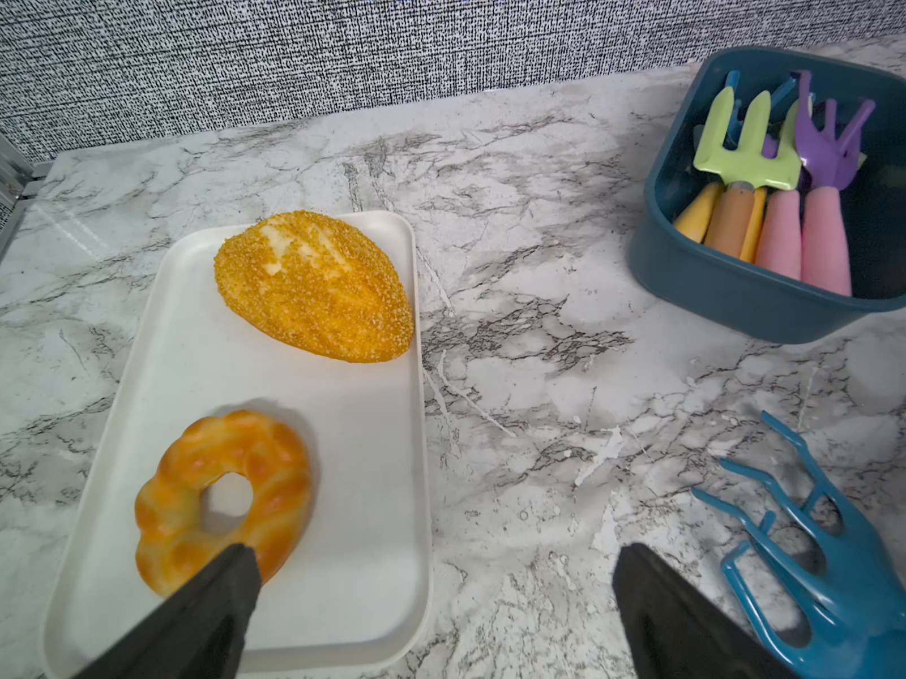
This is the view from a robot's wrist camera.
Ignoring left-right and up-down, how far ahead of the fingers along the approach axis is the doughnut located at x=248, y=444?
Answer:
11.9 cm
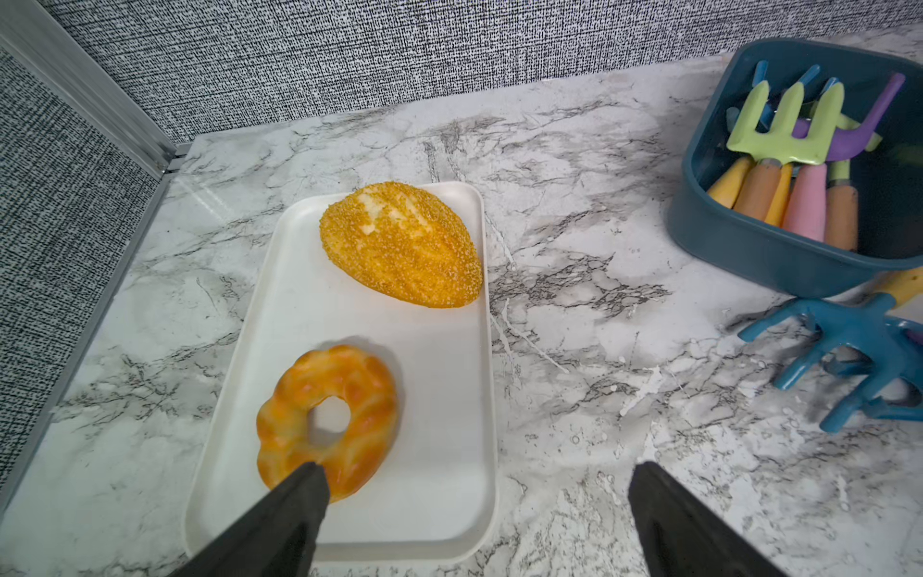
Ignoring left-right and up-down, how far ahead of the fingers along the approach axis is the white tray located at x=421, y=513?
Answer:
6.8 cm
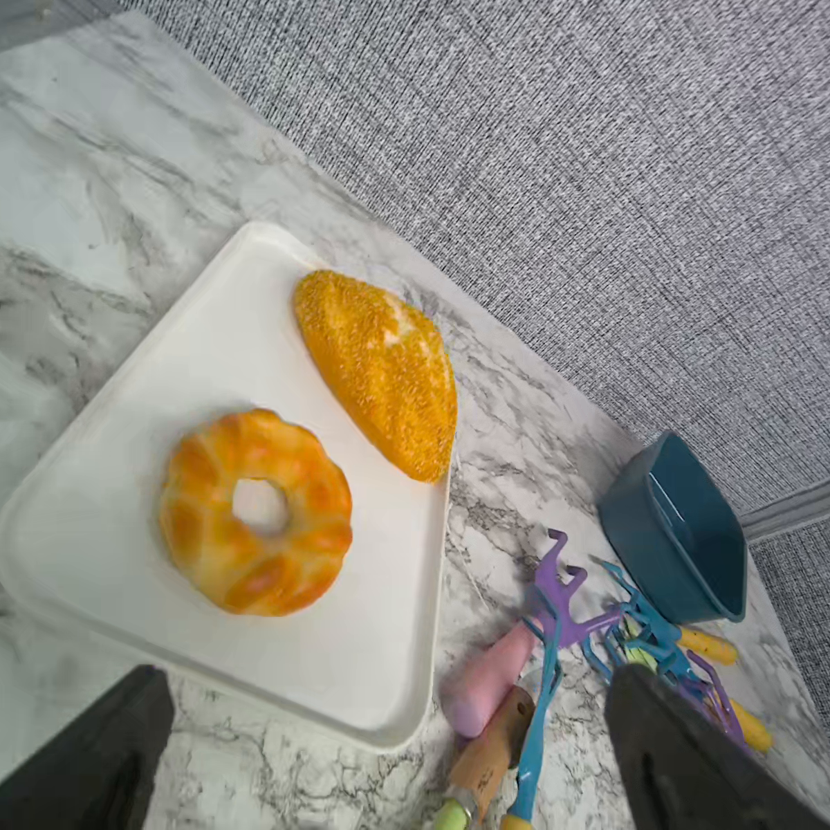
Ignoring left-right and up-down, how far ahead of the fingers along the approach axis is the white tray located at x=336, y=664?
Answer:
10.1 cm
